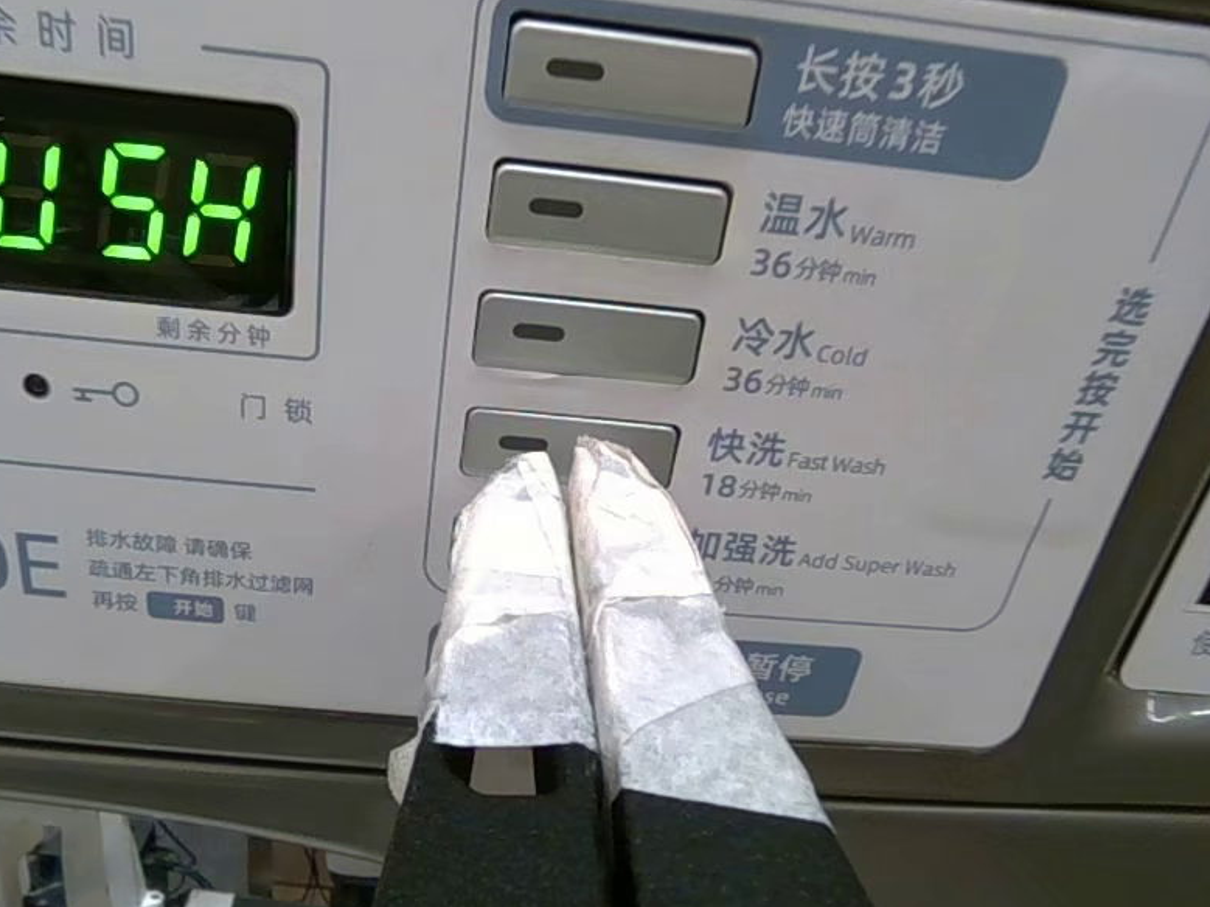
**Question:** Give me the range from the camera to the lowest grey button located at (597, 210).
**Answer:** 12.7 cm

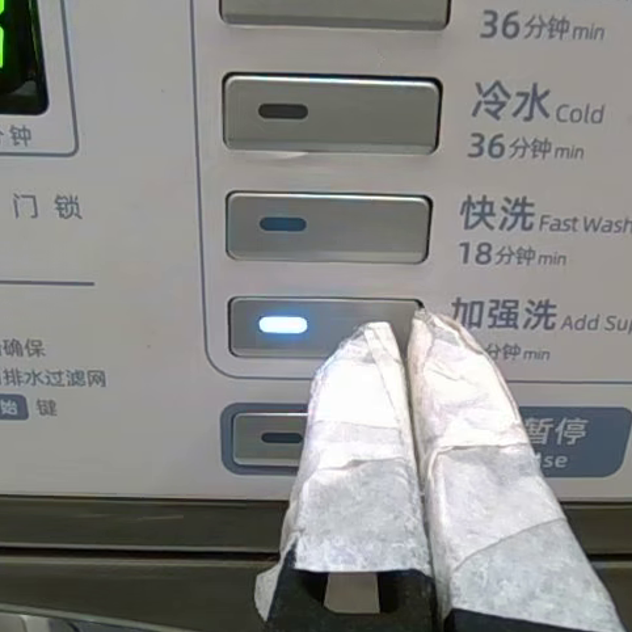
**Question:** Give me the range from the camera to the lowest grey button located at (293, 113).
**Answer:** 11.9 cm

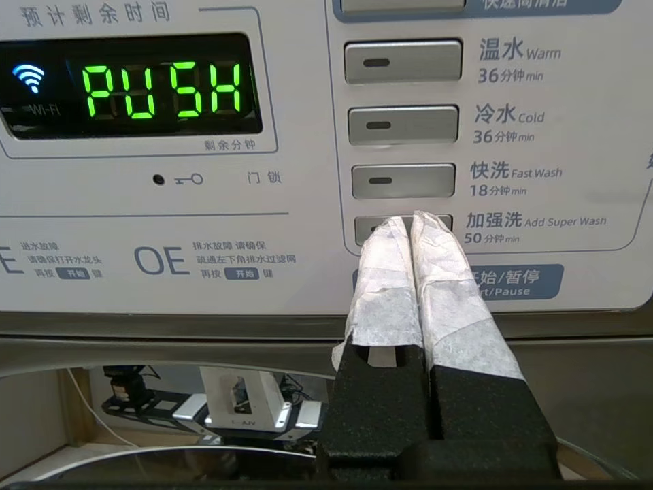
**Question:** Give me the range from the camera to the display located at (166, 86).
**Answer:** 12.0 cm

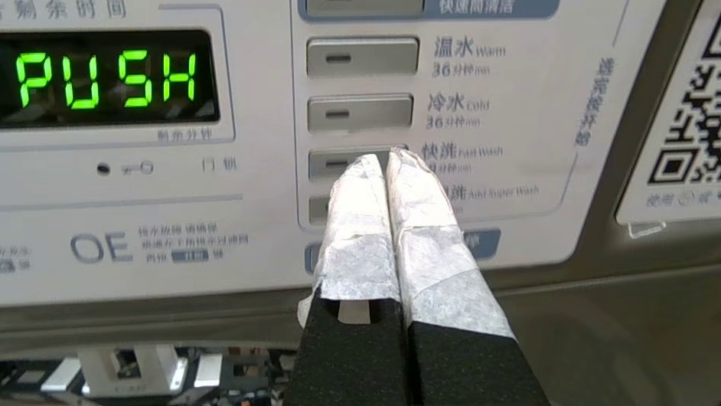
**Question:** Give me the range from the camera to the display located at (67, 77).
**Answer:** 12.7 cm

